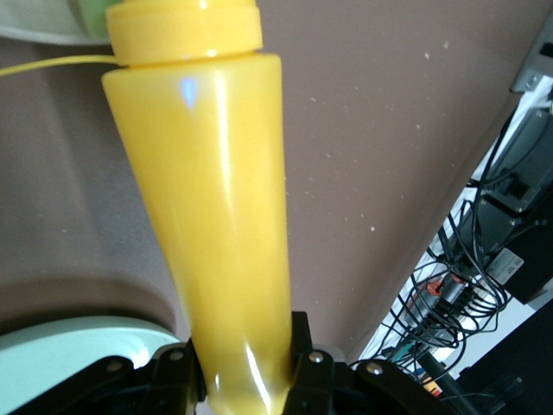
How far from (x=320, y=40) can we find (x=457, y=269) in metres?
0.453

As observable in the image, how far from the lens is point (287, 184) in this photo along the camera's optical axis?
27.1cm

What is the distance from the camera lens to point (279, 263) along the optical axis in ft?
0.324

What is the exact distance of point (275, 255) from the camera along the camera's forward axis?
96 mm

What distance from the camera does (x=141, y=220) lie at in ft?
0.702

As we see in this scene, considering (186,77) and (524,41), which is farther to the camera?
(524,41)

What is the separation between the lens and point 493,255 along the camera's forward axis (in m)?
0.484

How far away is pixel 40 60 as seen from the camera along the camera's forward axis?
0.142 meters

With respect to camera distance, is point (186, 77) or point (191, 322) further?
point (191, 322)

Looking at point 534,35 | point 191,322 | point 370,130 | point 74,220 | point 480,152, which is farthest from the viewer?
point 480,152

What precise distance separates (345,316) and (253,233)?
447 millimetres

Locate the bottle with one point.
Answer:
(207, 191)

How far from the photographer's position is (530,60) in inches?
12.54

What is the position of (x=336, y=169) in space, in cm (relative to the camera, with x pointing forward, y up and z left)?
(28.4, 3.4, -4.9)

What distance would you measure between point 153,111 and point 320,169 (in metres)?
0.216

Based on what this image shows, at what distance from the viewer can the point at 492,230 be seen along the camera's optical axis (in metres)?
0.464

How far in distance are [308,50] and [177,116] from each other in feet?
0.531

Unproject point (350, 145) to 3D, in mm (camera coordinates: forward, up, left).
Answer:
(275, 52, -59)
